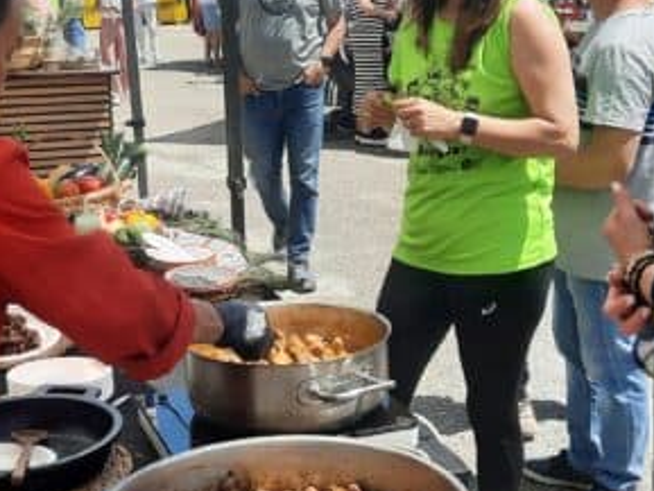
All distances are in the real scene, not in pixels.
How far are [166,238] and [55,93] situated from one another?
2.42m

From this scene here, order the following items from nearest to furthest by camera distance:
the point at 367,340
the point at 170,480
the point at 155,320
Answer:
the point at 155,320, the point at 170,480, the point at 367,340

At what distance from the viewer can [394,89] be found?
3.16 m

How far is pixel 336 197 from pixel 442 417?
163 inches

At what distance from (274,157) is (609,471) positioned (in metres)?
3.11

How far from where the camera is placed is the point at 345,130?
11.4 meters

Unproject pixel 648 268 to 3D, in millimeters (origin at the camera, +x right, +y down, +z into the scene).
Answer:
(485, 34, 1743)

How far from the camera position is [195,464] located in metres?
1.88

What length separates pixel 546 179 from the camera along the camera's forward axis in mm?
2967

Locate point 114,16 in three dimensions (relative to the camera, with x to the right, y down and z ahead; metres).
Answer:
(-3.03, -3.26, 16.17)

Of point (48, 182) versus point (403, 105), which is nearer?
point (403, 105)

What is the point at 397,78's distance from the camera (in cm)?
311

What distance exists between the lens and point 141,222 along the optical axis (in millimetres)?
3379

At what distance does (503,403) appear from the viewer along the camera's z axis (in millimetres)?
2956

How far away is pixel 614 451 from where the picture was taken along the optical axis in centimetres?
379

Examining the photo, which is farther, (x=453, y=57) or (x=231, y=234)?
(x=231, y=234)

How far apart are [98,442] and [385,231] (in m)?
5.66

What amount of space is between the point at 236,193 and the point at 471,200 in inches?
80.1

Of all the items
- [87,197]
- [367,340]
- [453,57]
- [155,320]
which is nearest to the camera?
[155,320]

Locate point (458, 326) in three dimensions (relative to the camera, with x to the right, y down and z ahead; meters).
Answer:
(0.34, 0.21, 2.97)

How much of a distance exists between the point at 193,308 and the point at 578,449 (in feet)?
8.70

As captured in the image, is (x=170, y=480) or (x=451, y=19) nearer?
(x=170, y=480)

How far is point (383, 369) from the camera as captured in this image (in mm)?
2207
